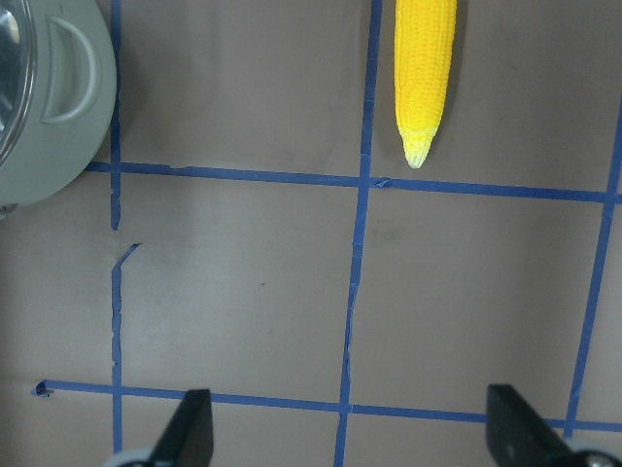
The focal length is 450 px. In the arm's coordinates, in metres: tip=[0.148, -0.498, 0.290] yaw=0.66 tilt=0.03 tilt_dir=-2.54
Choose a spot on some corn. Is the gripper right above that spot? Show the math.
Corn: at (424, 21)
Where the gripper would land: (337, 263)
Error right in the picture ≈ 0.074 m
Error up in the picture ≈ 0.206 m
Picture right, in the arm's axes = (cos(yaw), sin(yaw)) = (cos(0.66), sin(0.66)) = (0.790, 0.613)
Picture up, in the arm's axes = (-sin(yaw), cos(yaw)) = (-0.613, 0.790)
Move = error right · picture right + error up · picture up = 0.074 · (0.790, 0.613) + 0.206 · (-0.613, 0.790) = (-0.068, 0.208) m
Target = tip + move = (0.148, -0.498) + (-0.068, 0.208) = (0.080, -0.290) m
Length of the move = √((-0.068)² + 0.208²) = 0.219 m
Lined up (within 0.02 m)? 0.219 ≥ 0.02, so no
